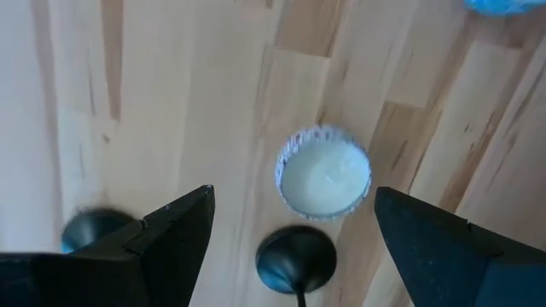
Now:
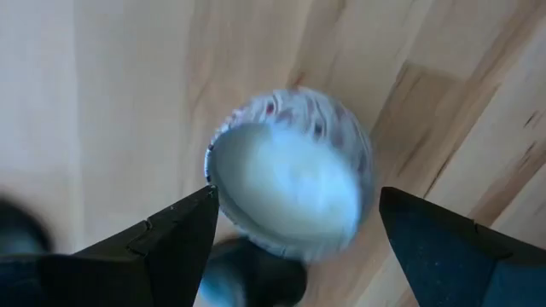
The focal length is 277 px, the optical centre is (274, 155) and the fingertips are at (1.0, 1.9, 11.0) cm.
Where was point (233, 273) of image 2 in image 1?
[283, 254]
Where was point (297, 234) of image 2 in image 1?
[334, 211]
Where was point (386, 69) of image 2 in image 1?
[374, 106]
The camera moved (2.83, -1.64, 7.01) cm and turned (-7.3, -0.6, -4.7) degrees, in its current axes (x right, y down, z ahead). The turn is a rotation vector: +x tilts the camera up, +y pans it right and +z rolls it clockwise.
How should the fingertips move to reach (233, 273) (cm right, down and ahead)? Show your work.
Same point in image 1: (283, 254)
Lens distortion: small
Corrected for the turn = (283, 254) rotated by (7.3, 0.6, 4.7) degrees = (279, 216)
Parallax in y = 216 - 273 = -57 px
Pixels from centre = 216 - 155 = 61 px
Depth = (focal length × move down - pixels from centre × move ahead) / parallax = (277 × (-1.64) - 61 × 7.01) / (-57) = (-454.28 - 427.61) / (-57) = -881.89 / (-57) = 15.5 cm
Right of the camera = (x - centre x) × depth / focal length = (233 - 274) × 15.5 / 277 = -2.3 cm
Down from the camera = (y - centre y) × depth / focal length = (273 - 155) × 15.5 / 277 = 6.6 cm
From the fingertips = (right, down, depth) - fingertips = (-2.3, 6.6, 15.5) - (1.0, 1.9, 11.0) = (-3.3, 4.7, 4.5) cm
Is that point where the fingertips would close? no
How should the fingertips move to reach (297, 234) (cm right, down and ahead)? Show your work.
Same point in image 1: (334, 211)
Lens distortion: small
Corrected for the turn = (334, 211) rotated by (7.3, 0.6, 4.7) degrees = (333, 180)
Parallax in y = 180 - 234 = -54 px
Pixels from centre = 180 - 155 = 25 px
Depth = (focal length × move down - pixels from centre × move ahead) / parallax = (277 × (-1.64) - 25 × 7.01) / (-54) = (-454.28 - 175.25) / (-54) = -629.53 / (-54) = 11.7 cm
Right of the camera = (x - centre x) × depth / focal length = (297 - 274) × 11.7 / 277 = 1.0 cm
Down from the camera = (y - centre y) × depth / focal length = (234 - 155) × 11.7 / 277 = 3.3 cm
From the fingertips = (right, down, depth) - fingertips = (1.0, 3.3, 11.7) - (1.0, 1.9, 11.0) = (0.0, 1.4, 0.7) cm
Is that point where the fingertips would close? maybe
